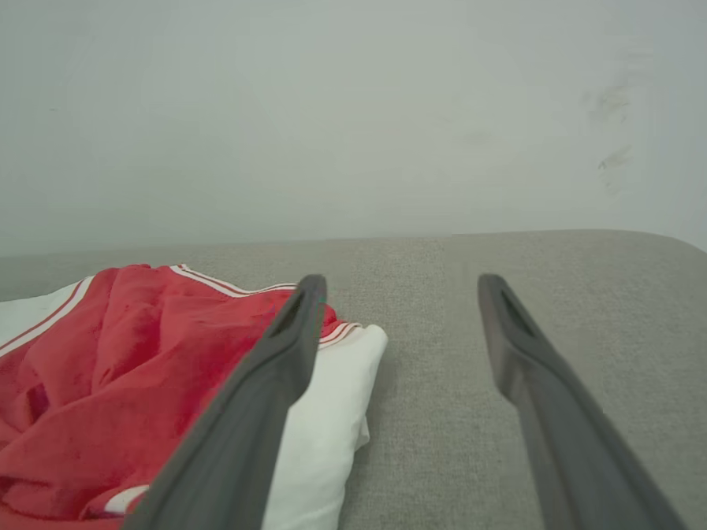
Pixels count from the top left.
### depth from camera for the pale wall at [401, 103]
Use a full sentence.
As far as I can tell, the pale wall at [401, 103] is 0.539 metres from the camera.

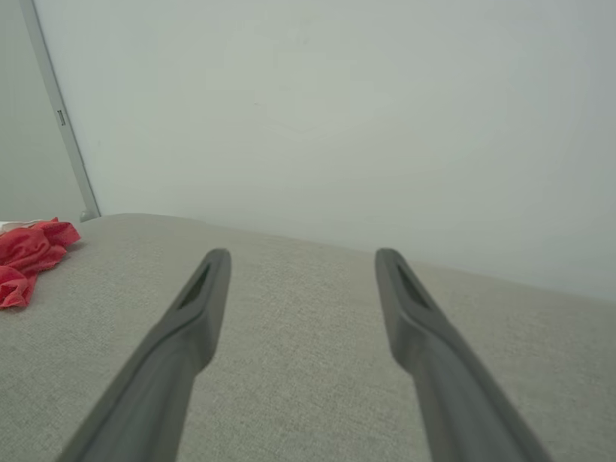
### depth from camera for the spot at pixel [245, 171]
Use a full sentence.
As far as I can tell, the spot at pixel [245, 171] is 0.732 metres from the camera.

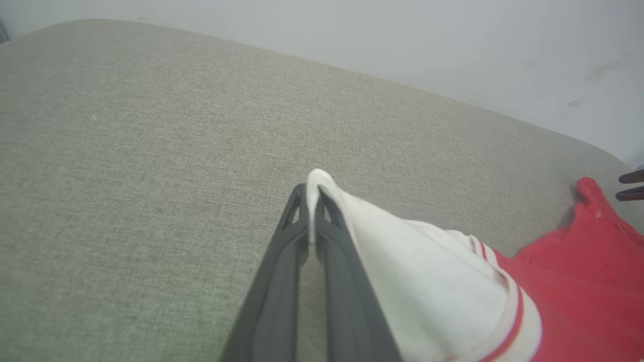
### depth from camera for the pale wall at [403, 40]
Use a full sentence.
As far as I can tell, the pale wall at [403, 40] is 0.540 metres from the camera.

